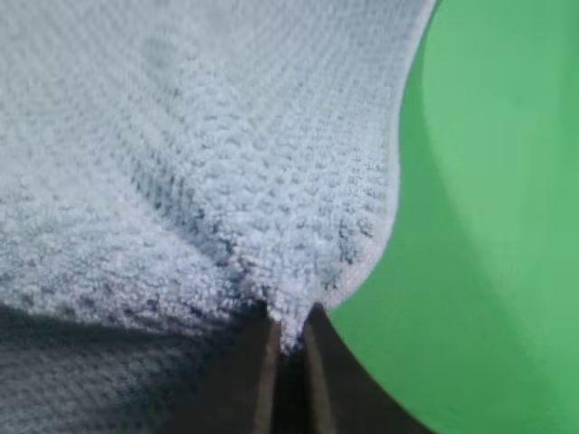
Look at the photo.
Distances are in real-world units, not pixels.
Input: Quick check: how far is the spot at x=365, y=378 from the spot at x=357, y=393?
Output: Roughly 0.006 m
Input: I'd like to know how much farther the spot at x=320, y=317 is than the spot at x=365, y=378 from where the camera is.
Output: Roughly 0.023 m
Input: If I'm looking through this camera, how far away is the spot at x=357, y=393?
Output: Roughly 0.077 m
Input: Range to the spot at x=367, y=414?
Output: Roughly 0.071 m
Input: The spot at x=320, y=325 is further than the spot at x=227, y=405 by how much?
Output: Roughly 0.028 m
